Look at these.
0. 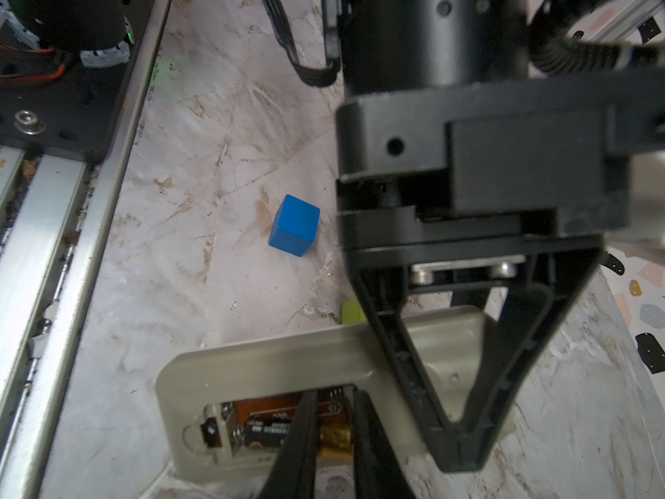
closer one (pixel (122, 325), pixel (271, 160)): pixel (122, 325)
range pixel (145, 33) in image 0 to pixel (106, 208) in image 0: 0.168 metres
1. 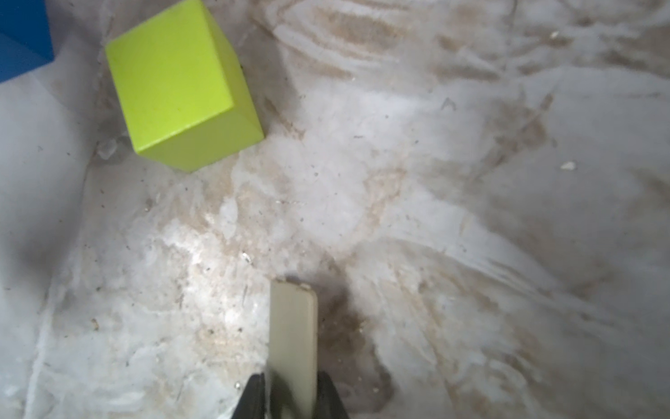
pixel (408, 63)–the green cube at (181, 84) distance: 0.069 metres
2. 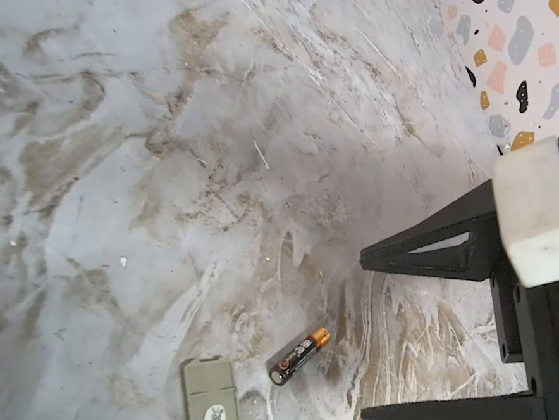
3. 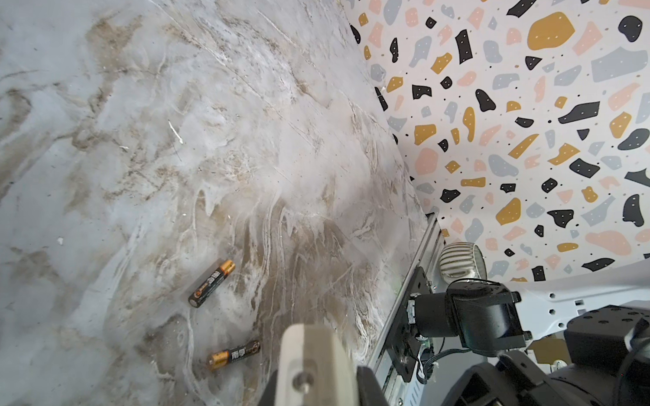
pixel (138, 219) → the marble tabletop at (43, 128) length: 0.070 metres
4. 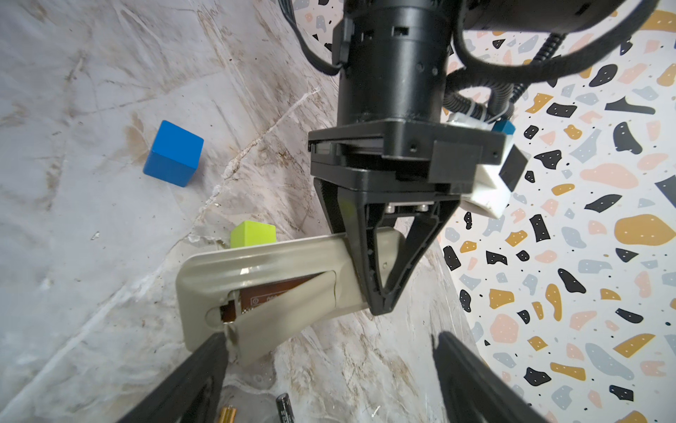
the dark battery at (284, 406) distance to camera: 0.185 metres
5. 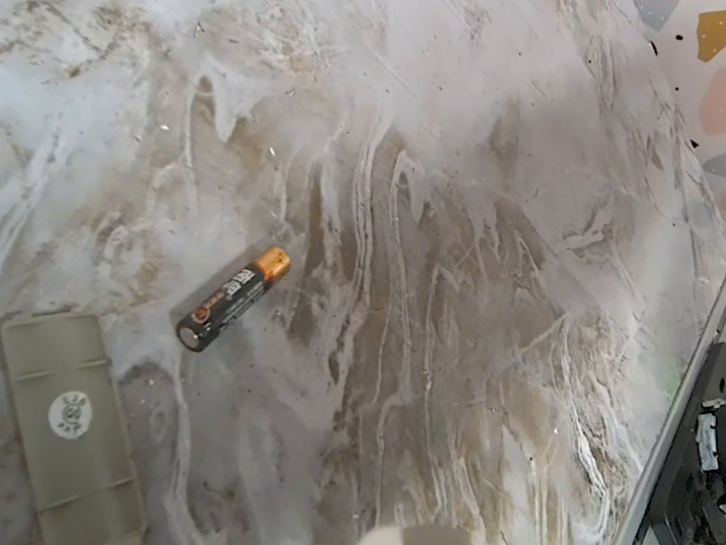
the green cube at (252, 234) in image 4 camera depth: 0.195 metres
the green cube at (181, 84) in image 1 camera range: 0.073 metres
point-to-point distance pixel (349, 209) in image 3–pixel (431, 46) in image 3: 0.418 metres
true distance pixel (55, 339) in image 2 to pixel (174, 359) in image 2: 0.044 metres
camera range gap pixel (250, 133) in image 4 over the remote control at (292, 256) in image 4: 0.150 metres
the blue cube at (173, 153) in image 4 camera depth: 0.173 metres
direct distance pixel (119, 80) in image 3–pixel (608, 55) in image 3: 0.724 metres
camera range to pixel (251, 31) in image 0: 0.315 metres
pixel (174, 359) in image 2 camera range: 0.193 metres
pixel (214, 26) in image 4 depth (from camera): 0.301 metres
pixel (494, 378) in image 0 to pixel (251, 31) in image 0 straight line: 0.378 metres
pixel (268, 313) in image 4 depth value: 0.120 metres
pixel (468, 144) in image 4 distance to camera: 0.096 metres
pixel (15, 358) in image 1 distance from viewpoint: 0.099 metres
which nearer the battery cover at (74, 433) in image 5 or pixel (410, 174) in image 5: the battery cover at (74, 433) in image 5
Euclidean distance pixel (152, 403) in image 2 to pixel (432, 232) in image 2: 0.143 metres
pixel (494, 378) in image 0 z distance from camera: 0.097 metres
